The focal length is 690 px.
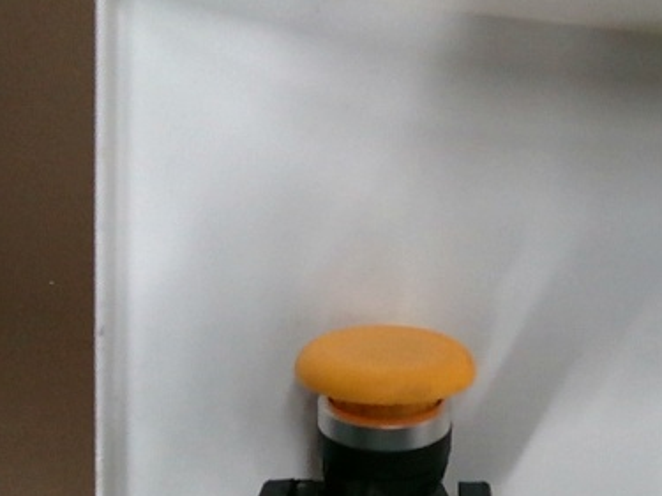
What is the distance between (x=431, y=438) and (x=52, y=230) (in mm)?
279

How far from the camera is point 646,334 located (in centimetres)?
14.6

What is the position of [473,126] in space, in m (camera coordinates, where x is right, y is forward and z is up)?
(0.030, 0.142, 0.026)

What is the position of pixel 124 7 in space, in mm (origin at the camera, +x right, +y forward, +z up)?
(-39, 139, 46)

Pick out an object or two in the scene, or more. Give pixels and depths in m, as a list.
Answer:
- drawer (646,248): 0.146 m
- round orange cap (383,364): 0.136 m

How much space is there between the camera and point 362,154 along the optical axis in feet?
0.467

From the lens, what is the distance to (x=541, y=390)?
5.90 inches

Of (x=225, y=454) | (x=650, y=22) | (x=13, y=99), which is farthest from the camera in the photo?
(x=13, y=99)

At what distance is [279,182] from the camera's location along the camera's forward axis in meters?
0.144

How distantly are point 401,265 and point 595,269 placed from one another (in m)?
0.043

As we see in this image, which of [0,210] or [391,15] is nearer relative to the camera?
[391,15]

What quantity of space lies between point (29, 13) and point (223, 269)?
0.854ft

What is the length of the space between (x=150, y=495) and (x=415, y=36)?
115mm

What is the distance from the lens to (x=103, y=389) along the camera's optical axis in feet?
0.504

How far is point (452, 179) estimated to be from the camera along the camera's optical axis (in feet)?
0.469

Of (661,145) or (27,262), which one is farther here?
(27,262)

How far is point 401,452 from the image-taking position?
0.447 ft

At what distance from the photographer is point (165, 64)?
0.141 meters
